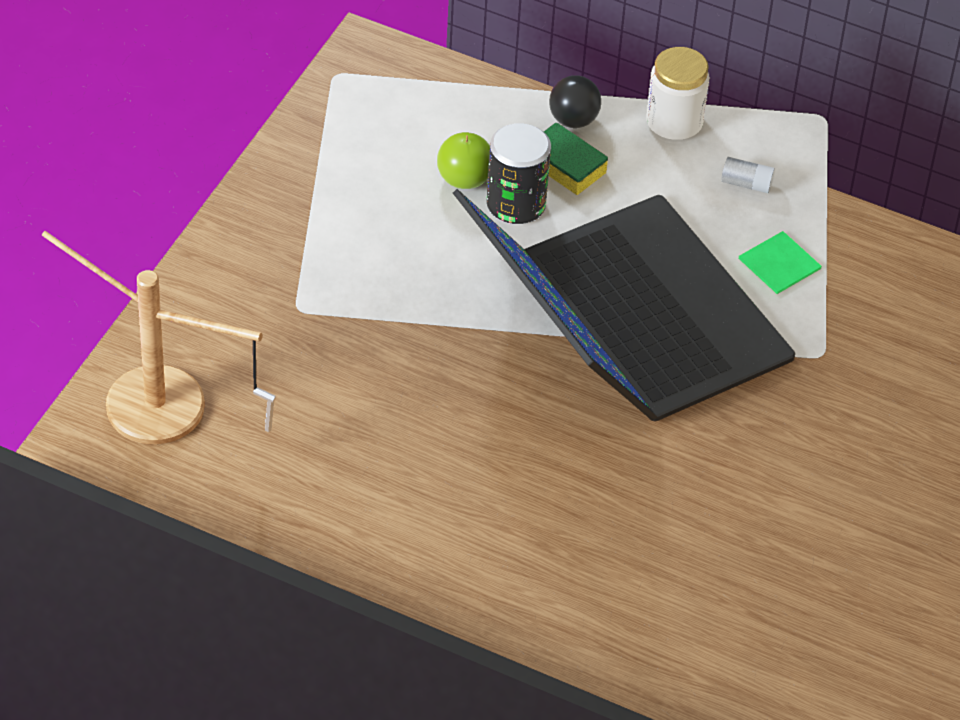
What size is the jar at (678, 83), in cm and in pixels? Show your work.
Actual size ≈ 11.7 cm
Edge pixels: (672, 138), (683, 47)
Apparent size = √((683 - 672)² + (138 - 47)²) = 92 px
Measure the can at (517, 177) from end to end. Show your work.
Actual size ≈ 12.5 cm
Edge pixels: (514, 224), (522, 124)
Apparent size = √((522 - 514)² + (224 - 124)²) = 100 px
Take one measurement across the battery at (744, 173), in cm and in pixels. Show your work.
Actual size ≈ 6.3 cm
Edge pixels: (723, 168), (772, 181)
Apparent size = √((772 - 723)² + (181 - 168)²) = 51 px
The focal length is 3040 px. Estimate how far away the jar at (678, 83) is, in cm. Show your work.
Distance = focal length · actual size / apparent size = 3040 · 11.7 / 92 = 386.6 cm
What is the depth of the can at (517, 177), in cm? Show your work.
Distance = focal length · actual size / apparent size = 3040 · 12.5 / 100 = 380.0 cm
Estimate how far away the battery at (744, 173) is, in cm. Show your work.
Distance = focal length · actual size / apparent size = 3040 · 6.3 / 51 = 375.5 cm
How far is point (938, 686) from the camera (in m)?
3.324
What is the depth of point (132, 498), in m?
3.445
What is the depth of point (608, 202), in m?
3.777
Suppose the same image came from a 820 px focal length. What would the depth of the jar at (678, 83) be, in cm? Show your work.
Distance = focal length · actual size / apparent size = 820 · 11.7 / 92 = 104.3 cm
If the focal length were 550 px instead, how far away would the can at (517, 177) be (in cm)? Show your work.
Distance = focal length · actual size / apparent size = 550 · 12.5 / 100 = 68.8 cm
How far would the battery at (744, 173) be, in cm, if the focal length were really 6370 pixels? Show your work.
Distance = focal length · actual size / apparent size = 6370 · 6.3 / 51 = 786.9 cm
